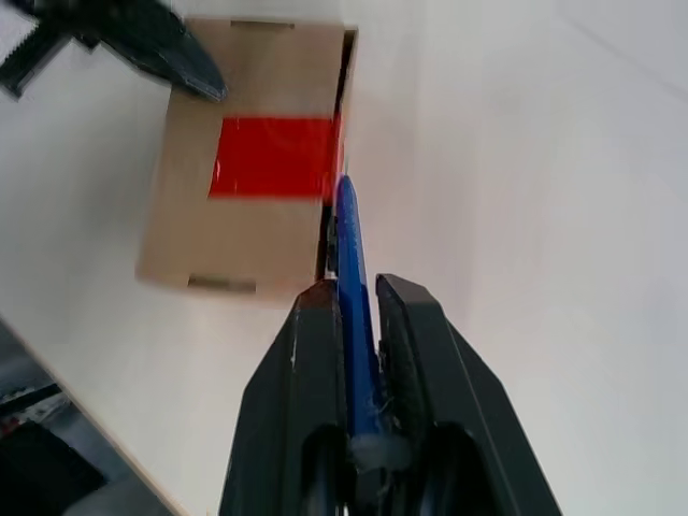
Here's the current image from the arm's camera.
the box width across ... 78 mm.
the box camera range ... 175 mm.
